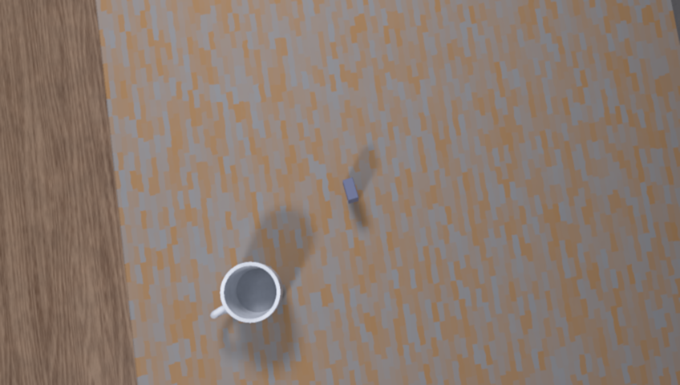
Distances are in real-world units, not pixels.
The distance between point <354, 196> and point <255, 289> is 208 mm.
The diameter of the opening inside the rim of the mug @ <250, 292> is 74 mm.
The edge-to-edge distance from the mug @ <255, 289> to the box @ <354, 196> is 148 mm.
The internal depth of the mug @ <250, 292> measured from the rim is 84 mm.
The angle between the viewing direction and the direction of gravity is 6°.
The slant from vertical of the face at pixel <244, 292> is 90°.
